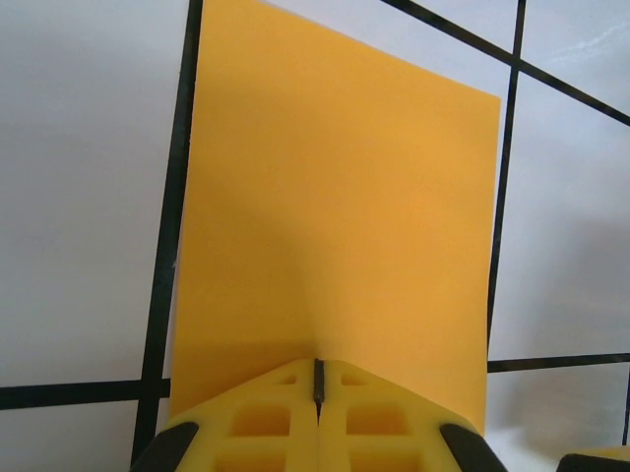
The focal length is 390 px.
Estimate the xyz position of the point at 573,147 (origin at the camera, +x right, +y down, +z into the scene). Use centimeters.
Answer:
(9.7, -3.4, 14.4)

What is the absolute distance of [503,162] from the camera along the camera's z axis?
0.411ft

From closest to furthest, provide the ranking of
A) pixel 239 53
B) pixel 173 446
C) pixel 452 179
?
pixel 173 446, pixel 239 53, pixel 452 179

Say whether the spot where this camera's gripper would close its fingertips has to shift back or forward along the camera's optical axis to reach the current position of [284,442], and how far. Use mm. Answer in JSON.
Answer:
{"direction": "back", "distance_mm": 34}

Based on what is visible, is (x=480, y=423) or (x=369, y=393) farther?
(x=480, y=423)

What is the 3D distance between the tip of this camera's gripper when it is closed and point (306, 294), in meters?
0.02

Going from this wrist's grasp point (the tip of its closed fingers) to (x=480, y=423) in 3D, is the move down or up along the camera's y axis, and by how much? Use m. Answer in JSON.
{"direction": "down", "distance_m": 0.026}

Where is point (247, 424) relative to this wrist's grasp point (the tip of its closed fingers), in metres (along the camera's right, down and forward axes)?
(-0.014, 0.001, -0.020)

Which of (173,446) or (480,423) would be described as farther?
(480,423)

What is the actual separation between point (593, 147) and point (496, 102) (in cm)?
5.8

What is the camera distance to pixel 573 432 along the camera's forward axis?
15.1cm

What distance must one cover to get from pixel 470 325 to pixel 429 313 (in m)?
0.02

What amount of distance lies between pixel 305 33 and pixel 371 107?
2.4 centimetres

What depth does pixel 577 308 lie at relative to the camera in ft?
0.49

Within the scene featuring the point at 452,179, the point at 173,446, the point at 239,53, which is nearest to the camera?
the point at 173,446

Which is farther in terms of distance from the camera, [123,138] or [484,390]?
[484,390]

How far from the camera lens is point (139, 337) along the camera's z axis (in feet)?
0.25

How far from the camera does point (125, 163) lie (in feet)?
0.24

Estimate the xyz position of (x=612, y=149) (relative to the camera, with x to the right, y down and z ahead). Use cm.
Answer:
(12.2, -3.6, 15.7)

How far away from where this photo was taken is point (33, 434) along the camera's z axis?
6.9 cm

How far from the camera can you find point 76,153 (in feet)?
0.23

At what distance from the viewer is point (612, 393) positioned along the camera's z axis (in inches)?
6.45

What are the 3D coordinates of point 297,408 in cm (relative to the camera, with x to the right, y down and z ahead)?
(-0.3, 3.0, 6.9)

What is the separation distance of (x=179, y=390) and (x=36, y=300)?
32 mm

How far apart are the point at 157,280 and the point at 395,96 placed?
0.07 metres

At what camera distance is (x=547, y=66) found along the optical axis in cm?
13.4

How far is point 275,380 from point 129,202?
0.150ft
